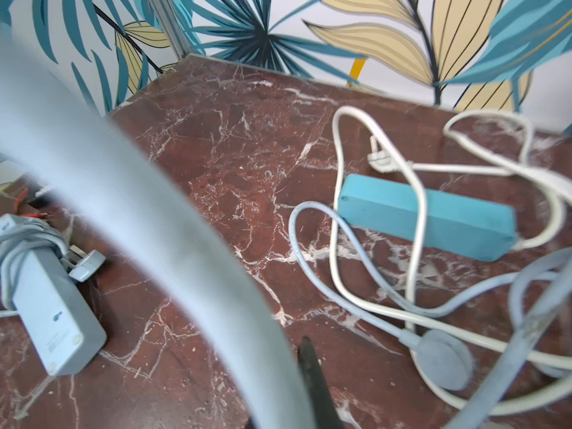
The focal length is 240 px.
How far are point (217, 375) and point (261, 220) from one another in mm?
164

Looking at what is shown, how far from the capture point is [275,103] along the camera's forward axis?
44.9 cm

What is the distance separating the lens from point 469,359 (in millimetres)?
183

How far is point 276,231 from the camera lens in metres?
0.304

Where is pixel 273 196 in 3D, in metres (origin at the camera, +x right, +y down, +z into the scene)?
(-0.017, -0.023, 0.334)

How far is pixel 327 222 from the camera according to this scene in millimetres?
299

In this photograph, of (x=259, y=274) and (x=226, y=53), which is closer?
(x=259, y=274)

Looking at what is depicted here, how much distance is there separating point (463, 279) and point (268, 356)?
25.1 centimetres

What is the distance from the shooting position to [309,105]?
427 mm

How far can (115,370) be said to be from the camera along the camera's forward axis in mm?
251

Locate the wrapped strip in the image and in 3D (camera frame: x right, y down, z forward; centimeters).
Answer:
(47,304), at (-25.5, 9.0, 26.4)

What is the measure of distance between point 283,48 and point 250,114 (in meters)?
0.173

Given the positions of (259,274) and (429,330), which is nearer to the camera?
(429,330)

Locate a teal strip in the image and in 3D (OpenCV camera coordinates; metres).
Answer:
(462, 226), at (0.164, 0.010, 0.220)

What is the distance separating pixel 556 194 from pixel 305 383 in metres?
0.300

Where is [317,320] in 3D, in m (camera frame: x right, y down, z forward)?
(0.032, 0.099, 0.242)

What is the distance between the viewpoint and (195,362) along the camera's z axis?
0.242 m

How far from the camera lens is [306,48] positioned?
0.471 meters
